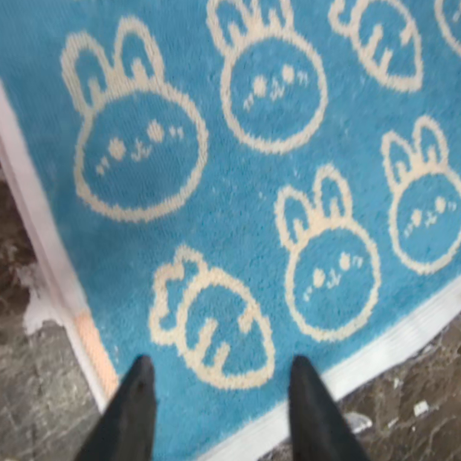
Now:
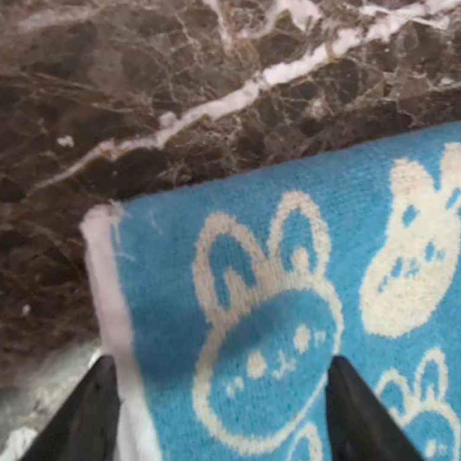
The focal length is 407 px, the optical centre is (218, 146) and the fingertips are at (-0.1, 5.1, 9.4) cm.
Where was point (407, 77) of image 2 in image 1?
out of view
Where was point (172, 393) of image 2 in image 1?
out of view
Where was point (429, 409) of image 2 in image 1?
[277, 35]
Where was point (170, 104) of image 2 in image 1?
out of view
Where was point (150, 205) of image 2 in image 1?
out of view
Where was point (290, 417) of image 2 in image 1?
out of view
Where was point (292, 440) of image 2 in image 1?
[108, 13]
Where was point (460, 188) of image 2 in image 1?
out of view
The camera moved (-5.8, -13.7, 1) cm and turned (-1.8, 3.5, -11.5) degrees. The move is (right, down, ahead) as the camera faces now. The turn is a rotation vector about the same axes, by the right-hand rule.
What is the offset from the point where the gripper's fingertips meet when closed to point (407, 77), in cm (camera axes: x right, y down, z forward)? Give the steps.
In image 1: out of view, so can't triangulate
Depth by eye ≈ 14.2 cm
Right of the camera = (x - centre x) · depth / focal length = (407 - 218) · 14.2 / 407 = 6.6 cm
Down from the camera = (y - centre y) · depth / focal length = (77 - 146) · 14.2 / 407 = -2.4 cm
From the fingertips = (right, down, depth) - fingertips = (6.6, -2.4, 14.2) - (-0.1, 5.1, 9.4) = (6.7, -7.5, 4.8) cm
Between the fingers? no
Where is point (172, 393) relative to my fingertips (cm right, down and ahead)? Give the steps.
In image 1: out of view, so can't triangulate
Depth by eye ≈ 10.1 cm
Right of the camera ≈ -1.1 cm
Down from the camera ≈ 5.7 cm
From the fingertips = (right, down, depth) - fingertips = (-1.1, 5.7, 10.1) - (-0.1, 5.1, 9.4) = (-1.0, 0.6, 0.7) cm
Between the fingers? yes
